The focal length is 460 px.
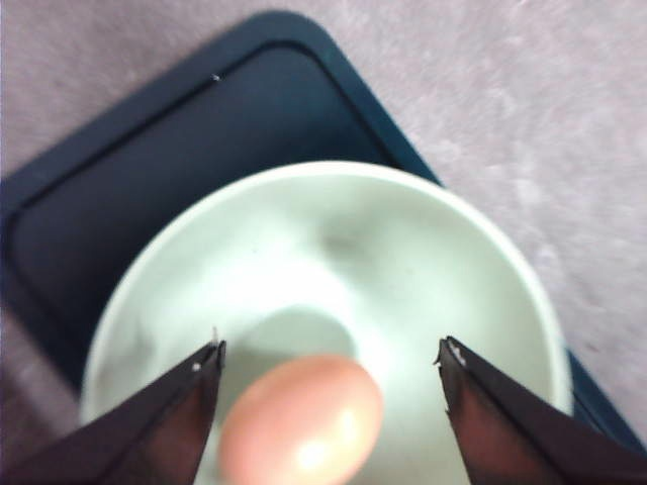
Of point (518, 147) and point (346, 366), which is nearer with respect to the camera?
point (346, 366)

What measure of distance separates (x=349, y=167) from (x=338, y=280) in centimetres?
6.0

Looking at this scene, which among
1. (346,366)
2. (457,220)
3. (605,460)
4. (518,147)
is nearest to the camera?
(605,460)

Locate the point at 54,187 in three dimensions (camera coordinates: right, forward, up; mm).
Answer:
(-110, 181, 21)

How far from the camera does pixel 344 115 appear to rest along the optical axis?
200 millimetres

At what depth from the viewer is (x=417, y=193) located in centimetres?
13.8

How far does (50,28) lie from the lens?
19.0 cm

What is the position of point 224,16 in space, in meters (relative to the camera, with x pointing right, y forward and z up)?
(-0.048, 0.200, 0.098)

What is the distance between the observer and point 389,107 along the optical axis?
20.6 cm

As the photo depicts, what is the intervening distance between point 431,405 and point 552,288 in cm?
8.2

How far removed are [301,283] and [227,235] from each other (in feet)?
0.148

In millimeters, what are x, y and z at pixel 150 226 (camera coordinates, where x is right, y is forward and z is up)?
(-75, 185, 6)

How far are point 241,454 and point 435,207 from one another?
99 millimetres

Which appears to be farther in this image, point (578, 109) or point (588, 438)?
point (578, 109)

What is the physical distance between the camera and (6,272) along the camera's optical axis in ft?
0.577

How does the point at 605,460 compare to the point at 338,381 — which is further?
the point at 338,381

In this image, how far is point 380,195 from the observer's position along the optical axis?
0.143 metres

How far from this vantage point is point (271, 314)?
18.6 cm

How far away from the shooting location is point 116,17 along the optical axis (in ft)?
0.638

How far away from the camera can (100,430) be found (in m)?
0.082

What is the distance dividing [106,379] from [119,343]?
0.010 metres

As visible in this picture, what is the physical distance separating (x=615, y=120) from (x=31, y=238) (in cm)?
26.0

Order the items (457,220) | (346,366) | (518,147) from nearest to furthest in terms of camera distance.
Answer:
(457,220)
(346,366)
(518,147)
